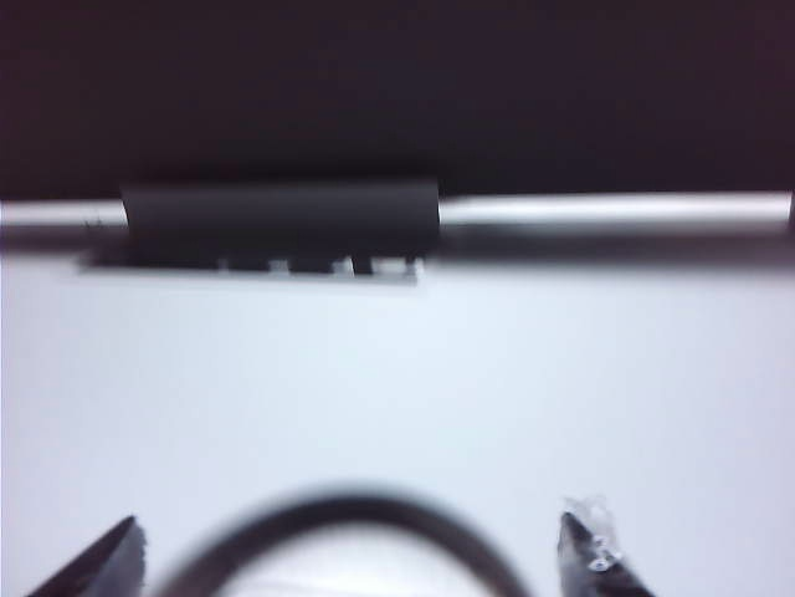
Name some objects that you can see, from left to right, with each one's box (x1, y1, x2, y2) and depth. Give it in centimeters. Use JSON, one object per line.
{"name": "silver metal rod", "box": [0, 199, 128, 229], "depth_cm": 69.1}
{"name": "black plastic part", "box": [122, 179, 438, 260], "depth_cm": 55.5}
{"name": "silver metal rod", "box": [440, 192, 793, 236], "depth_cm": 52.7}

